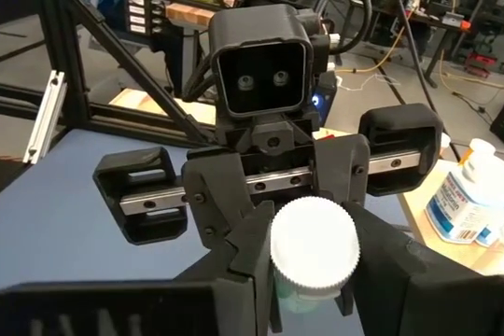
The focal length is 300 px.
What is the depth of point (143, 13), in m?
1.540
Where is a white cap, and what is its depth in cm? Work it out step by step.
Location: (314, 252)
Endpoints: (315, 197), (315, 299)
Size in pixels = 299 - 197 = 102 px
True size ~ 2.8 cm
Distance from the camera = focal length * true size / size in pixels = 300 * 2.8 / 102 = 8.2 cm
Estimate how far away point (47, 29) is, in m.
0.459
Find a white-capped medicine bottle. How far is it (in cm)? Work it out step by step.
Location: (466, 206)
Endpoints: (450, 172), (492, 222)
Size in pixels = sqrt((492 - 450)**2 + (222 - 172)**2) = 65 px
True size ~ 5.8 cm
Distance from the camera = focal length * true size / size in pixels = 300 * 5.8 / 65 = 26.8 cm
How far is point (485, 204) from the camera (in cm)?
26.6
